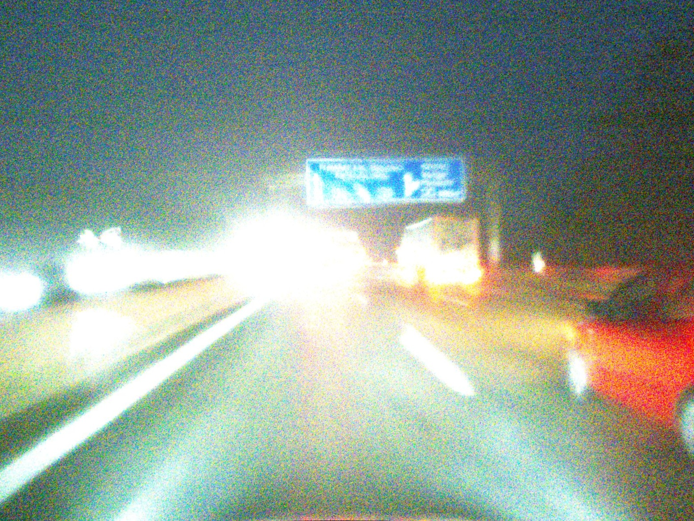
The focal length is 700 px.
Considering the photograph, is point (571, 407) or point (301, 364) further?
point (301, 364)

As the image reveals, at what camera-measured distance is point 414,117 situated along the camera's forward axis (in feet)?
188

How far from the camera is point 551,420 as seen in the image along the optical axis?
7054mm

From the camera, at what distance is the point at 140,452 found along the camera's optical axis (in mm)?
5739

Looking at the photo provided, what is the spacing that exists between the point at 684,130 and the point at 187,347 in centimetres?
3089

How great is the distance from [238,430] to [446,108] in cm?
5328

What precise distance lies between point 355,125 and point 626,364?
51965 millimetres

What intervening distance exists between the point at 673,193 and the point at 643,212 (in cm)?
311

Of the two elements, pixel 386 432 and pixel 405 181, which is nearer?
pixel 386 432

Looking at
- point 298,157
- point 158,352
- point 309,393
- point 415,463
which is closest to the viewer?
point 415,463

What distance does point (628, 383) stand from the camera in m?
6.48

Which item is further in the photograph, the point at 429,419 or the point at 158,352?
the point at 158,352

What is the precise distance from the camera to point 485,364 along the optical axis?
11.1 m

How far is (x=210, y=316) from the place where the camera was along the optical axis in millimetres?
19347

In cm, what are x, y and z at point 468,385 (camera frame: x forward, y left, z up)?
(884, -152, -149)

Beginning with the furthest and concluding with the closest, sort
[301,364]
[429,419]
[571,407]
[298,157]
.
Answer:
[298,157] > [301,364] > [571,407] > [429,419]

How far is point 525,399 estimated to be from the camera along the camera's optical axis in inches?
319

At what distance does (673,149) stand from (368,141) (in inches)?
1064

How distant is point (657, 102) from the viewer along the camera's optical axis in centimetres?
3420

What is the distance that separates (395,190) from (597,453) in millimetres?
52525

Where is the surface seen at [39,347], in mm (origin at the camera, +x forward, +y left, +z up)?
(8071, 3570, -956)

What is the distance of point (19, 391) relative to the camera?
24.0ft

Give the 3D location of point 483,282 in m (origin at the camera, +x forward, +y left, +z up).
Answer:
(39.35, -7.65, -1.19)
